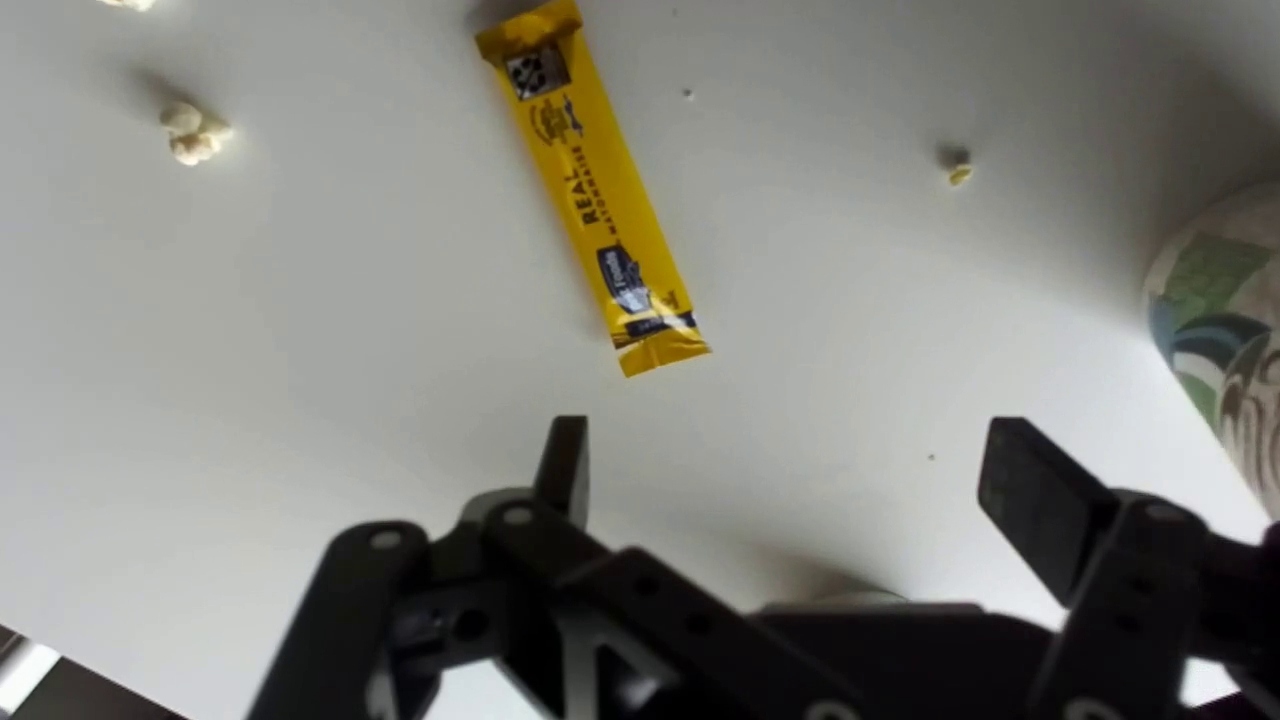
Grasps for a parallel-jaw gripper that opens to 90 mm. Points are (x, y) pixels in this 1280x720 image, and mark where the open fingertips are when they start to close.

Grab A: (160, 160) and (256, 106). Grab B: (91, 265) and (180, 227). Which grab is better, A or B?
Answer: A

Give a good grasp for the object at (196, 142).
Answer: [[159, 140], [247, 110]]

